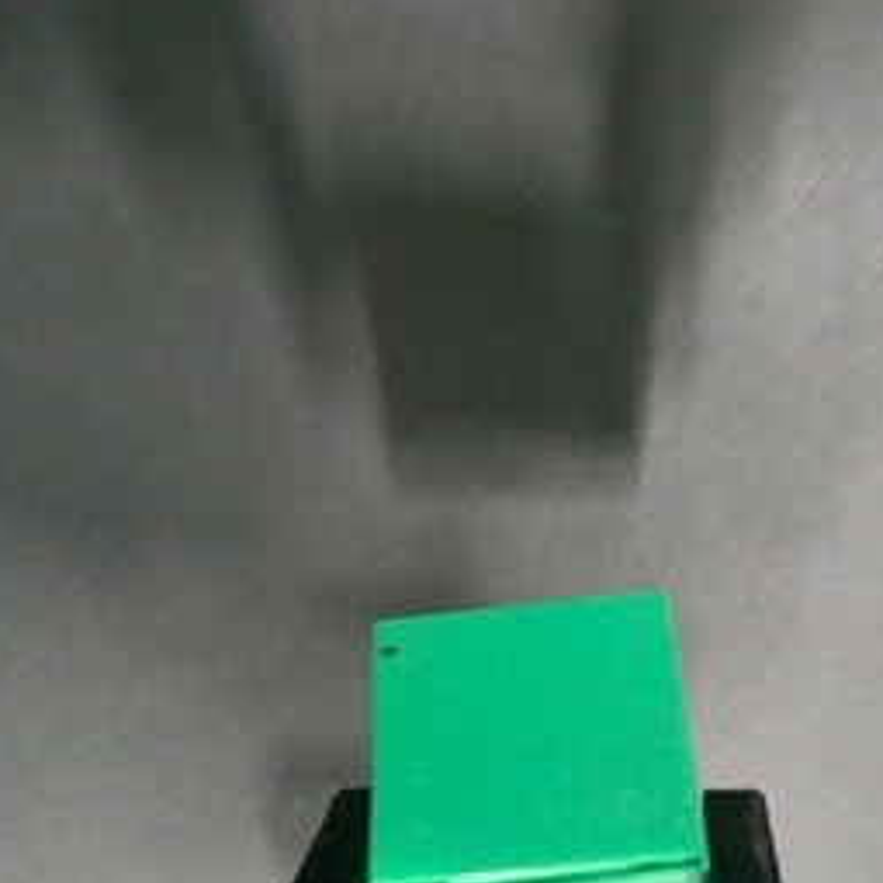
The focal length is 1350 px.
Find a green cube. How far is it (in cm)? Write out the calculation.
Location: (528, 784)
Endpoints: (369, 828), (696, 792)
Apparent span = sqrt((696 - 369)^2 + (828 - 792)^2) = 329 px
Actual span: about 3.3 cm
Depth = focal length * actual span / apparent span = 1350 * 3.3 / 329 = 13.5 cm
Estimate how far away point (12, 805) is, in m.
0.25
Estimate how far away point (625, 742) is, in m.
0.14
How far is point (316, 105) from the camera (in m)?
0.15
